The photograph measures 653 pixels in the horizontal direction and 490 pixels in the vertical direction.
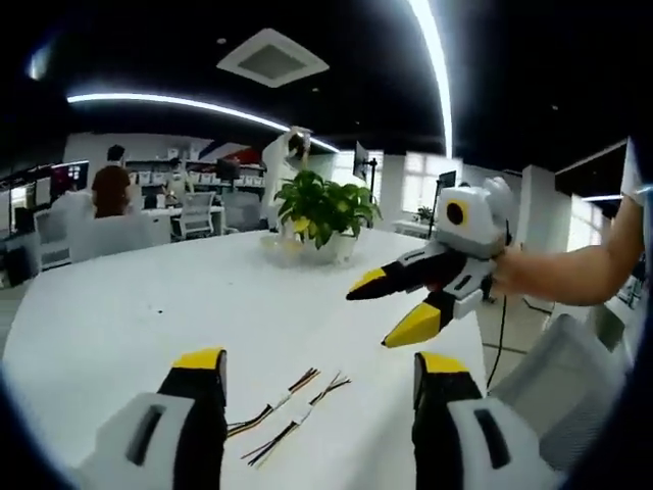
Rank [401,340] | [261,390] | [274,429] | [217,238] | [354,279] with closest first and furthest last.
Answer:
[401,340]
[274,429]
[261,390]
[354,279]
[217,238]

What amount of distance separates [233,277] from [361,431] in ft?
1.698

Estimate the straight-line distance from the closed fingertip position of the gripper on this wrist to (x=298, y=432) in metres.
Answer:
0.156

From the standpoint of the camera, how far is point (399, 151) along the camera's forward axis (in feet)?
16.698

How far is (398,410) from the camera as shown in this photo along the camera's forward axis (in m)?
0.208

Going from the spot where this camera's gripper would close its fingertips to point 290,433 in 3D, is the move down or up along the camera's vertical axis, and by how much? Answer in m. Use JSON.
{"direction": "down", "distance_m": 0.145}

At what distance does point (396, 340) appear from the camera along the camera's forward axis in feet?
0.499

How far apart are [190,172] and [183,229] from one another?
9.748 feet

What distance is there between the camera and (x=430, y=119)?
3.124 metres

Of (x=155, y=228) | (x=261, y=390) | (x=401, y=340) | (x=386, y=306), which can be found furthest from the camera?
(x=155, y=228)

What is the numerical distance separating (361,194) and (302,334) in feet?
1.687

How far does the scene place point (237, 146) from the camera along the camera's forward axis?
5158 mm

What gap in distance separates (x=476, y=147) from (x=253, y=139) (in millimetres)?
5736

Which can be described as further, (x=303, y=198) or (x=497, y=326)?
(x=497, y=326)

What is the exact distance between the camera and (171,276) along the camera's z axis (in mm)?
512

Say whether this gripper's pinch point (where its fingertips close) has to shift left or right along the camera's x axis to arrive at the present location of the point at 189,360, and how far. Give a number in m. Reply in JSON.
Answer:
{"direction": "left", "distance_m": 0.061}

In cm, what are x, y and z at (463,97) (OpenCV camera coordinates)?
(202.9, -227.2, 199.8)

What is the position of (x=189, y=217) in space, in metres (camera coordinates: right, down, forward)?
(-1.714, -0.457, 2.333)

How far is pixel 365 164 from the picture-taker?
2.248m

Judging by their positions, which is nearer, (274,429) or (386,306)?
(274,429)

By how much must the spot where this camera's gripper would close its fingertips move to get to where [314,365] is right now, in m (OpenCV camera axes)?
(-0.011, 0.116, 0.166)

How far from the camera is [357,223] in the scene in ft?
2.493

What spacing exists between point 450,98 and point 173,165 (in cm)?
489.2

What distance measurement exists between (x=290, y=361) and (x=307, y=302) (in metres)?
0.201

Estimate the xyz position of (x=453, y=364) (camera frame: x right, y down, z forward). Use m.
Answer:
(0.064, 0.055, 0.082)

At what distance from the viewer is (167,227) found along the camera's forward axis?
2215mm
